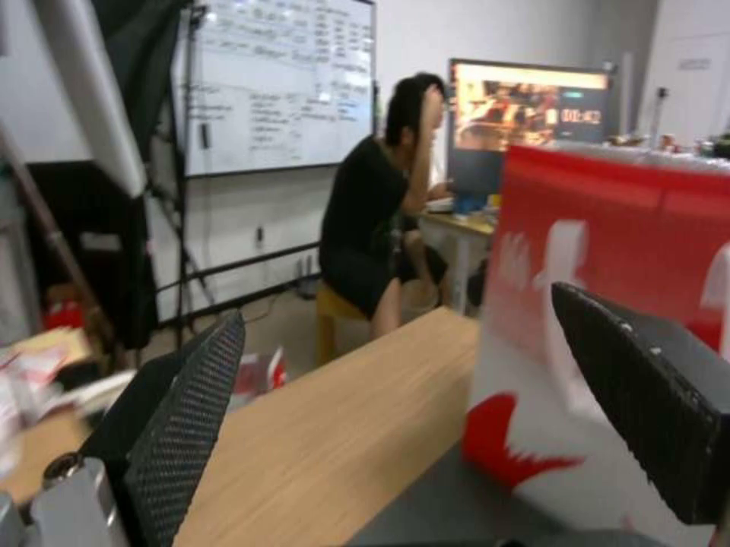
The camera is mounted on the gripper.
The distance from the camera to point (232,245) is 2.61 meters.
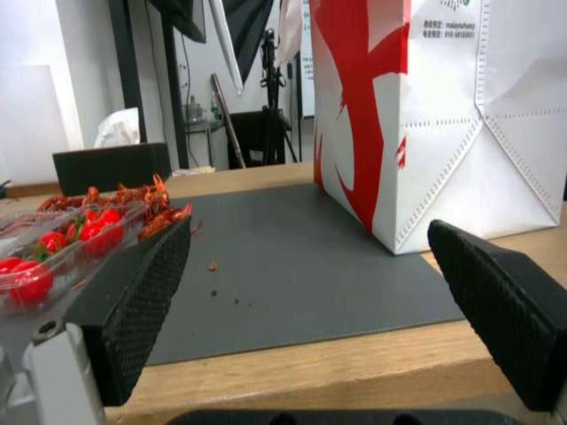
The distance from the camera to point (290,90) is 2.65 meters.
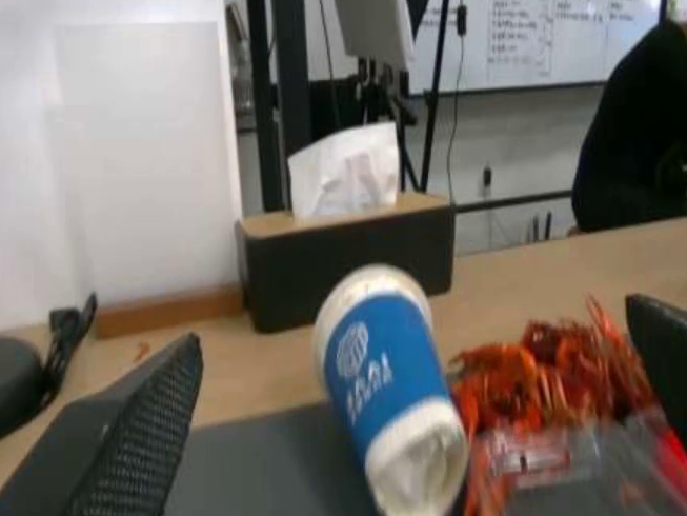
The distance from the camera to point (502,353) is 0.37 meters.
